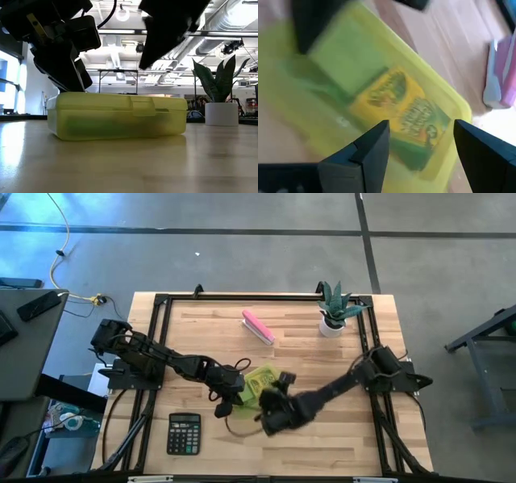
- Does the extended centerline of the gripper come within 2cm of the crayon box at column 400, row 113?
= No
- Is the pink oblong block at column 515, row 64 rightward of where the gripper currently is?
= Yes
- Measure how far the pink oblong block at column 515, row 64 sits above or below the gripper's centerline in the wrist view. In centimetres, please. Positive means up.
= 0.5
